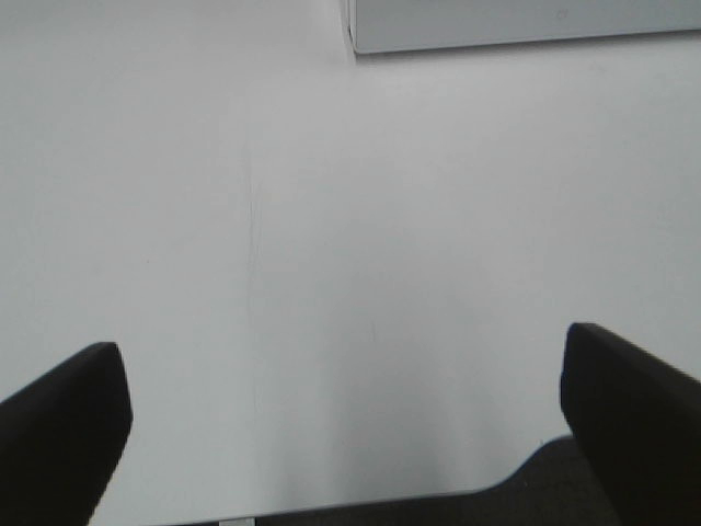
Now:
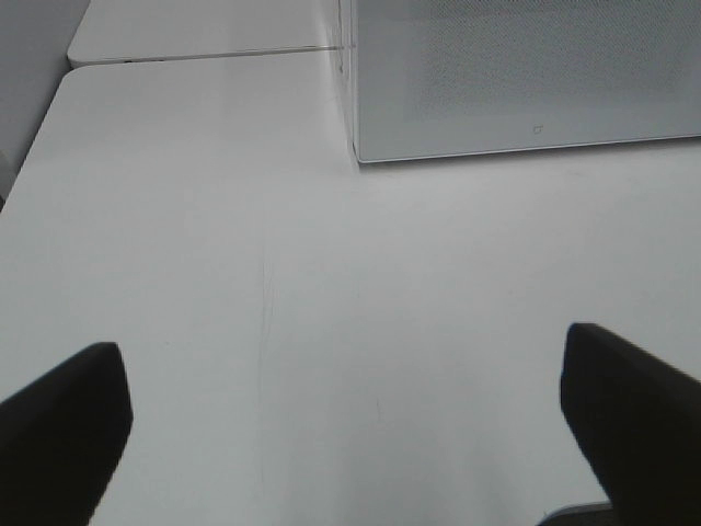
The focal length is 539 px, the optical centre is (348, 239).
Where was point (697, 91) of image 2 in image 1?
out of view
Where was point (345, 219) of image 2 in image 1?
[339, 121]
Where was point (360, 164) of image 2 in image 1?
[357, 55]
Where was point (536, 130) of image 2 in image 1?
[558, 17]
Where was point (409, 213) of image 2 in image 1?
[410, 114]
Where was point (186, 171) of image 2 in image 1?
[158, 60]
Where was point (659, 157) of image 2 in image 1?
[692, 50]
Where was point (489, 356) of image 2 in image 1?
[490, 276]
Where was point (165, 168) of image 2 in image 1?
[134, 55]
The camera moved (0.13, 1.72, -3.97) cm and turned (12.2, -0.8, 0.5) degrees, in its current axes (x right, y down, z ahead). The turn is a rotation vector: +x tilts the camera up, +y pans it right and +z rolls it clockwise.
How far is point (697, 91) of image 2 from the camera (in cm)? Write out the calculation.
In image 1: out of view, so can't triangulate
Depth ≈ 50.4 cm
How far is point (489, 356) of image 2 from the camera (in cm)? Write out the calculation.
In image 1: (490, 276)
Lens distortion: small
Without the rotation = (490, 276) rotated by (-12.2, 0.8, -0.5) degrees = (505, 394)
Shift in y = 394 - 356 = 38 px
Pixels from centre = 394 - 239 = 155 px
Depth = (focal length · move down - pixels from centre · move ahead) / shift = (539 · 1.72 - 155 · (-3.97)) / 38 = (927.08 - (-615.35)) / 38 = 1542.43 / 38 = 40.6 cm
